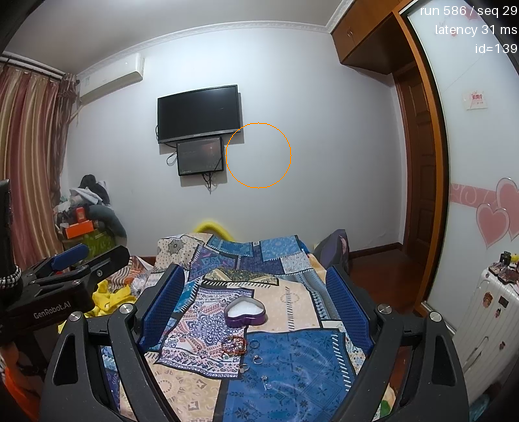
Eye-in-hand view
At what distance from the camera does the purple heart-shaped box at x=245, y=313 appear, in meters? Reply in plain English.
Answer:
Measured from the camera, the purple heart-shaped box at x=245, y=313 is 0.46 m away.
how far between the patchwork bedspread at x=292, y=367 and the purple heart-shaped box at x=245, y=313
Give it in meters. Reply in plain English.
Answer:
The distance separating the patchwork bedspread at x=292, y=367 and the purple heart-shaped box at x=245, y=313 is roughly 0.20 m.
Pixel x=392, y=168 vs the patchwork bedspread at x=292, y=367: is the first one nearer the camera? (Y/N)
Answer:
N
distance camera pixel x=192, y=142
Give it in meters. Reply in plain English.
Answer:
Pixel x=192, y=142 has a depth from the camera of 1.55 m.
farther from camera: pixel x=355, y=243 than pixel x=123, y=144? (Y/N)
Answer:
Y
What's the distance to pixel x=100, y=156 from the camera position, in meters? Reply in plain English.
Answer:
The camera sees pixel x=100, y=156 at a depth of 1.58 m.
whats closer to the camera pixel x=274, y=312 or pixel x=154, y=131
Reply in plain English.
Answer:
Checking pixel x=274, y=312 against pixel x=154, y=131, the one with less depth is pixel x=274, y=312.
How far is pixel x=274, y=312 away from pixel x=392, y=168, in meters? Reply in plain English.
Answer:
Pixel x=274, y=312 and pixel x=392, y=168 sit about 2.05 m from each other.
